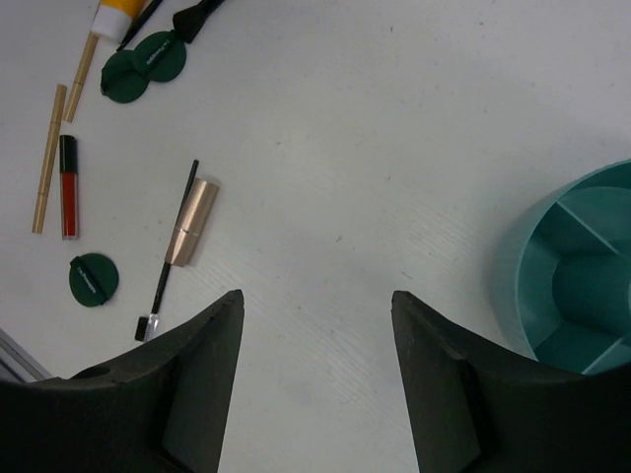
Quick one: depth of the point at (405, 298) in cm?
Somewhere near 13.4 centimeters.
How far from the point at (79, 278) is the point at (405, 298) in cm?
Close to 34.2 centimeters.
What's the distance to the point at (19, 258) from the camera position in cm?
Somewhere near 38.7 centimeters.
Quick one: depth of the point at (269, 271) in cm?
33.5 centimeters.
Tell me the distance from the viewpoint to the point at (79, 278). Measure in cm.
36.1 centimeters from the camera.
